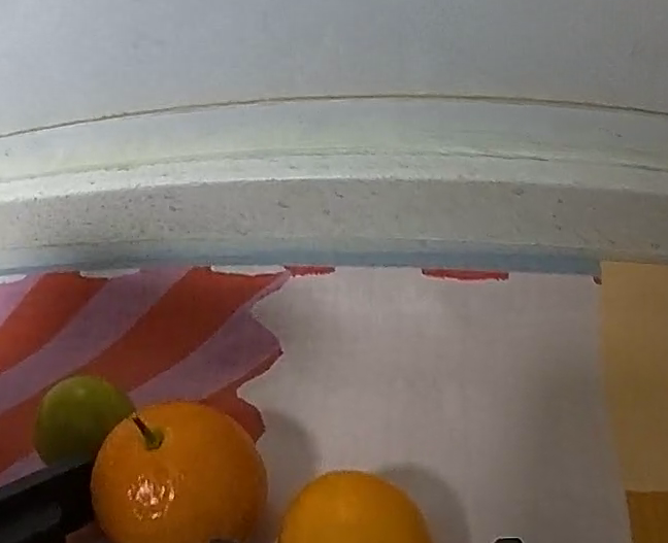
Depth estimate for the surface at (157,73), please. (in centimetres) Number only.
18.8
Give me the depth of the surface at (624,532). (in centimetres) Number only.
13.0
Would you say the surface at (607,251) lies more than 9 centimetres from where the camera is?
yes
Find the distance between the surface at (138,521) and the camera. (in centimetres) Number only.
12.2
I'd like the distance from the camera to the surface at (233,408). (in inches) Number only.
6.8
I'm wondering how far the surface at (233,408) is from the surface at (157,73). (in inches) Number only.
4.2
